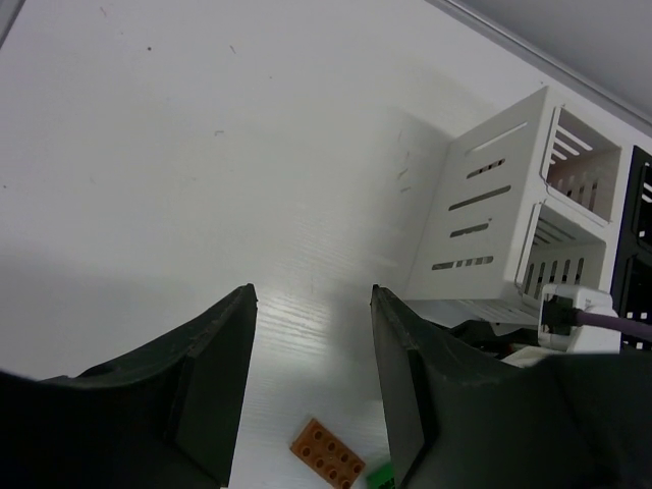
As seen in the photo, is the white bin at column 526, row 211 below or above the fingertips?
above
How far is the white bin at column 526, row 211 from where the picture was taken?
29.7 cm
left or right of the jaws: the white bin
right
